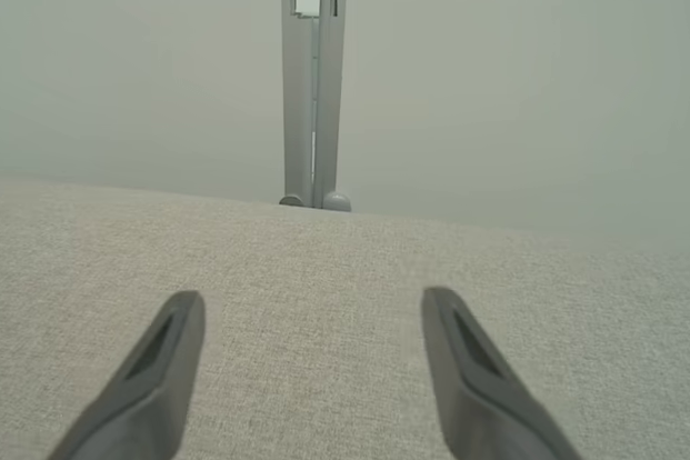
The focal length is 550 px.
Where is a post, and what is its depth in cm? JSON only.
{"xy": [300, 33], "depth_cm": 66.6}
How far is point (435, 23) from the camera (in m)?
0.634
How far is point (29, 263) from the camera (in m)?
0.348
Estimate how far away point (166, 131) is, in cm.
76.9
